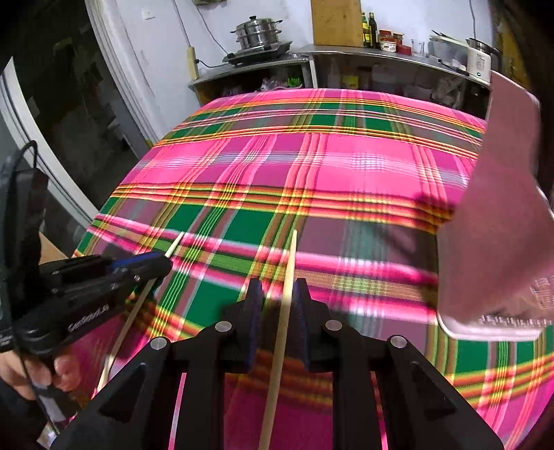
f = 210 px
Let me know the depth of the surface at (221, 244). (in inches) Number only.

7.2

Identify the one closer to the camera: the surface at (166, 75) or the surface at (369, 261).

surface at (369, 261)

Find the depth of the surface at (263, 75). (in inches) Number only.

39.4

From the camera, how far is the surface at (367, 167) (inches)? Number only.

7.9

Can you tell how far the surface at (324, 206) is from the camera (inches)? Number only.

7.2

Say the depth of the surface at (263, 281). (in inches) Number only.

6.0

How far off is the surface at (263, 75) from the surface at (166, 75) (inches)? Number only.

22.5

